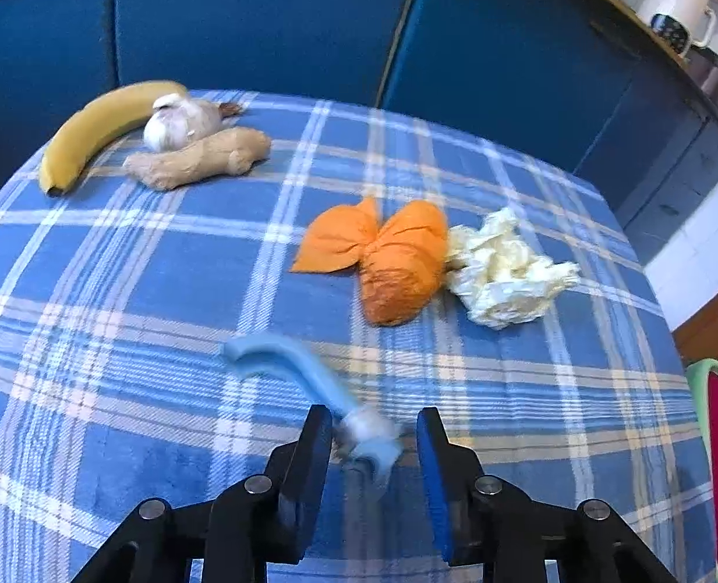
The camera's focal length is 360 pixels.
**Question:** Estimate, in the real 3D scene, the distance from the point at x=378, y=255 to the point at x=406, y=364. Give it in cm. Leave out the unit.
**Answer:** 4.8

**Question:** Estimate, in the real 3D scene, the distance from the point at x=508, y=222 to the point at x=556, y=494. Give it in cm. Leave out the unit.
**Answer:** 13.1

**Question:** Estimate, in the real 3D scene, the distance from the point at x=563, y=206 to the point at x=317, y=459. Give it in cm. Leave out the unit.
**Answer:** 28.7

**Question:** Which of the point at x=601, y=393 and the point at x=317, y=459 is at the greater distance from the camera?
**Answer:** point at x=601, y=393

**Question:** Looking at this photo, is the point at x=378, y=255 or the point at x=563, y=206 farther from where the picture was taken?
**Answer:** point at x=563, y=206

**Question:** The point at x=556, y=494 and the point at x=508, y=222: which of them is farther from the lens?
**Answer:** point at x=508, y=222

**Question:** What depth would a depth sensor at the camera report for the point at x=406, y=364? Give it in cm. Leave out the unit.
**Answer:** 14.8

